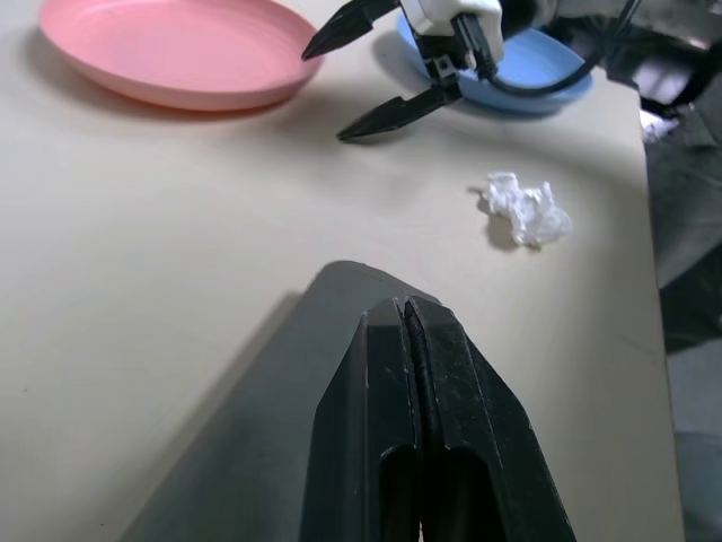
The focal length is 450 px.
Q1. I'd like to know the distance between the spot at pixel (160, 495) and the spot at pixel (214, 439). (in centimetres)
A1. 2.2 centimetres

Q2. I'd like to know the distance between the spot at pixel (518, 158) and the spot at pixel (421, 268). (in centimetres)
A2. 15.4 centimetres

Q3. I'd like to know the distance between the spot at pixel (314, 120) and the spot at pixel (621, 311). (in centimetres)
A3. 22.3 centimetres

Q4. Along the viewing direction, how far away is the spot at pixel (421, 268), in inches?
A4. 9.0 inches

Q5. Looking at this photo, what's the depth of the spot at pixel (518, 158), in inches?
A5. 12.9 inches

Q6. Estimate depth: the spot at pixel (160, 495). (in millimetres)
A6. 136 millimetres

